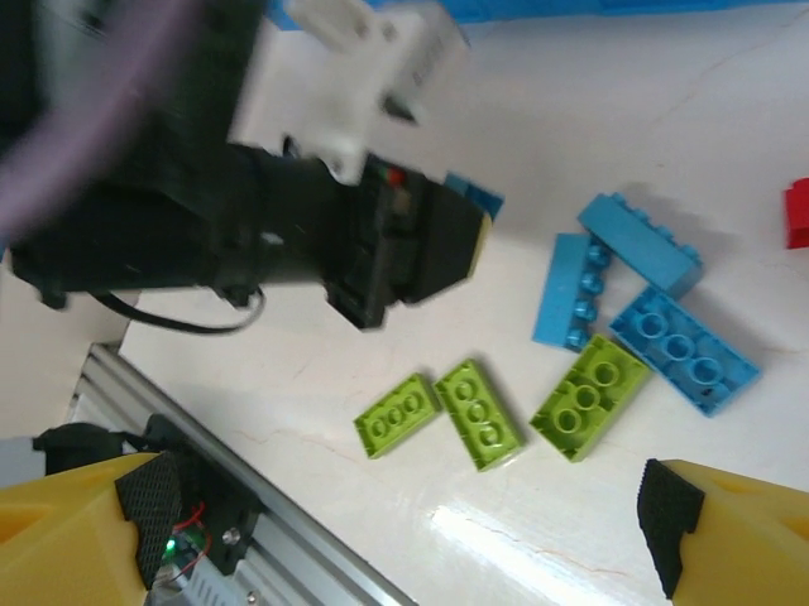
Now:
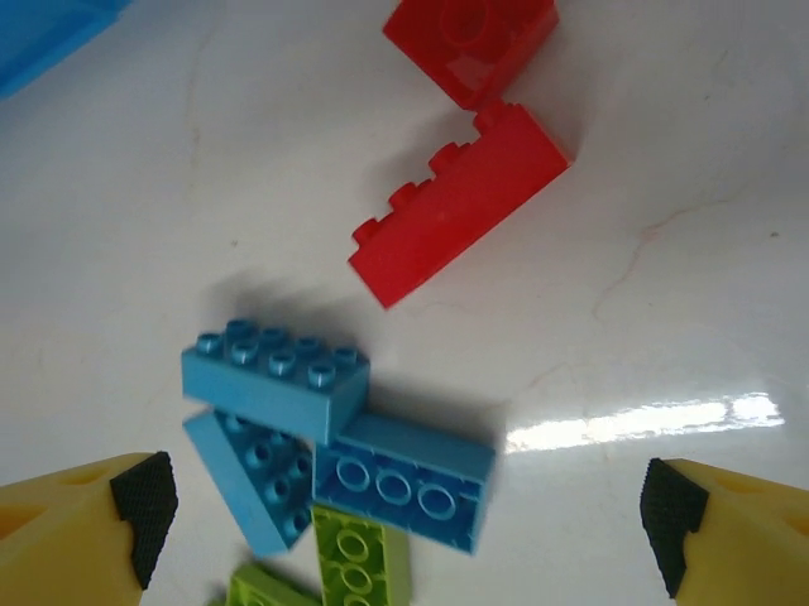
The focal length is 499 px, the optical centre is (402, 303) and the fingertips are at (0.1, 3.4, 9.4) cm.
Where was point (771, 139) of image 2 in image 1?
out of view
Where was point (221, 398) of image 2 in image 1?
[604, 231]
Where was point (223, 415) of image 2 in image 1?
[593, 243]
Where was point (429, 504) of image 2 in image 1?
[695, 370]
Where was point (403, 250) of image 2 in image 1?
out of view
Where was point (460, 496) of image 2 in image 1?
[727, 377]
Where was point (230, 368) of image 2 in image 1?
[630, 215]
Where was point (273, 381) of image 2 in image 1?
[656, 234]
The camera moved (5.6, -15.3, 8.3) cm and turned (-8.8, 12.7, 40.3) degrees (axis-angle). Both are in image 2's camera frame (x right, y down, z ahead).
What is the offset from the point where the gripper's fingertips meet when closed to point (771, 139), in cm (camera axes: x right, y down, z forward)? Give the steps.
In image 1: out of view, so can't triangulate
Depth ≈ 12.5 cm
Right of the camera ≈ 9.4 cm
Down from the camera ≈ -4.2 cm
Offset = (right, down, depth) - fingertips = (9.4, -4.2, 12.5) - (0.1, 3.4, 9.4) = (9.3, -7.6, 3.1) cm
Between the fingers? no
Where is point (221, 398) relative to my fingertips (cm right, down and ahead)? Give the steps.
In image 1: (604, 231)
Lens distortion: small
With the camera's turn undone = (604, 231) rotated by (8.8, -12.7, -40.3) degrees = (381, 83)
Parallax in y = 83 - 398 = -315 px
Pixels from centre = 83 - 303 = -220 px
Depth = (focal length × move down - pixels from centre × move ahead) / parallax = (499 × (-15.3) - (-220) × 8.3) / (-315) = (-7634.7 - (-1826)) / (-315) = -5808.7 / (-315) = 18.4 cm
Right of the camera = (x - centre x) × depth / focal length = (221 - 402) × 18.4 / 499 = -6.7 cm
Down from the camera = (y - centre y) × depth / focal length = (398 - 303) × 18.4 / 499 = 3.5 cm
Offset = (right, down, depth) - fingertips = (-6.7, 3.5, 18.4) - (0.1, 3.4, 9.4) = (-6.8, 0.1, 9.0) cm
Between the fingers? no
